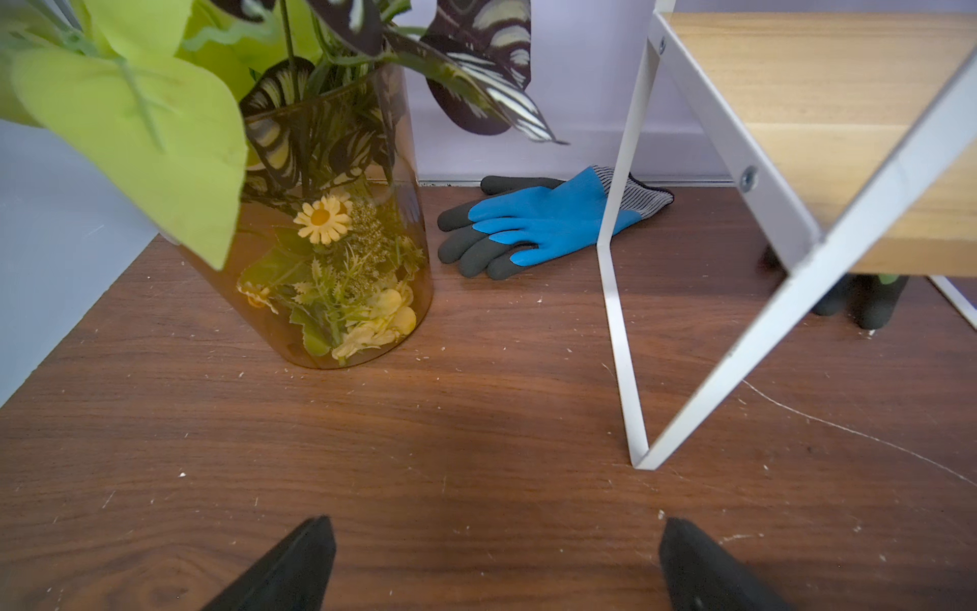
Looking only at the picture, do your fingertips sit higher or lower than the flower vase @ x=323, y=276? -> lower
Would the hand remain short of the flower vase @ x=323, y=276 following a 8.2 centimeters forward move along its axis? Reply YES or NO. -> YES
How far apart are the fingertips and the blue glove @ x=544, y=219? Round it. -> about 27 centimeters
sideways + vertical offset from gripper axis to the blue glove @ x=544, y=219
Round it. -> right: 5 centimeters, up: 3 centimeters
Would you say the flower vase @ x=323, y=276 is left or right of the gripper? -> left
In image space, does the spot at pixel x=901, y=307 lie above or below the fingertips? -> above
